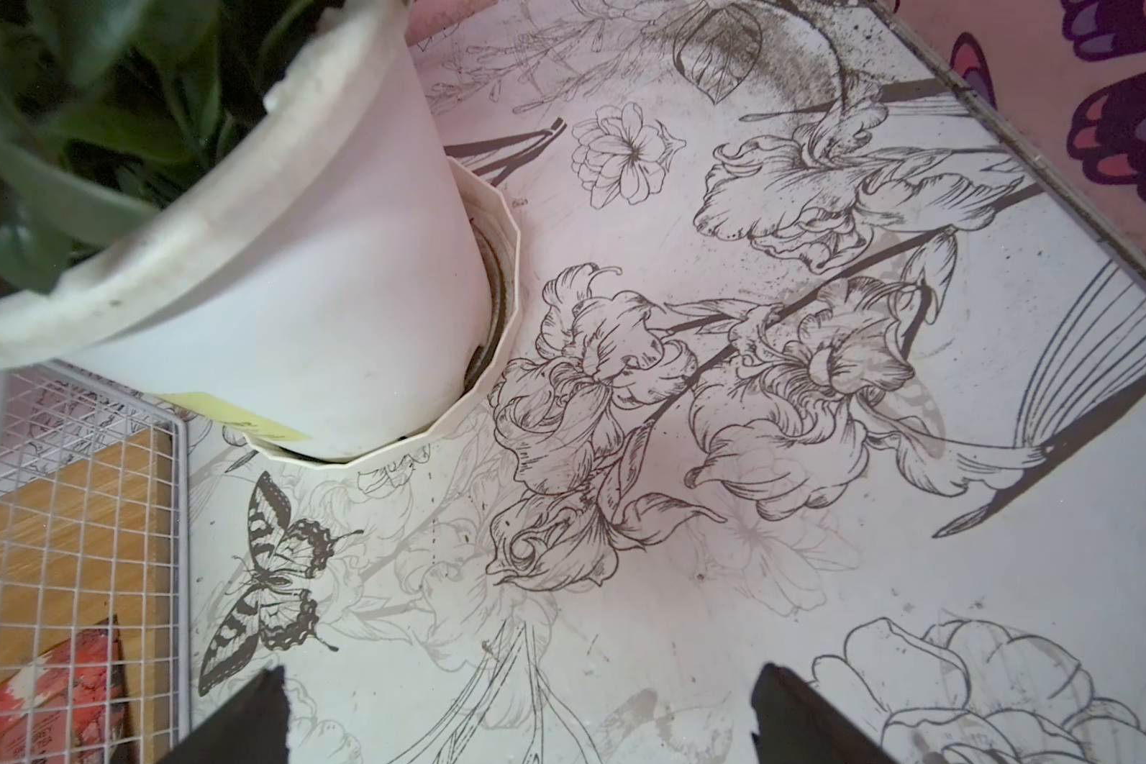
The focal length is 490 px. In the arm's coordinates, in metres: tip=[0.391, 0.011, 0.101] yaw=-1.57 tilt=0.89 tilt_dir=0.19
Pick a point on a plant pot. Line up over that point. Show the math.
Plant pot: at (290, 307)
Going straight down, the gripper lands at: (580, 677)
Error right in the image: about -0.059 m
Error up in the image: about 0.085 m
Image right, in the arm's axes = (cos(yaw), sin(yaw)) = (cos(-1.57), sin(-1.57)) = (0.001, -1.000)
Image up, in the arm's axes = (-sin(yaw), cos(yaw)) = (1.000, 0.001)
Move = error right * image right + error up * image up = -0.059 * (0.001, -1.000) + 0.085 * (1.000, 0.001) = (0.085, 0.059) m
New position = tip + move = (0.391, 0.011) + (0.085, 0.059) = (0.476, 0.070) m
Length of the move = sqrt(0.085^2 + 0.059^2) = 0.103 m
Lined up already (within 0.02 m)? 0.103 >= 0.02, so no
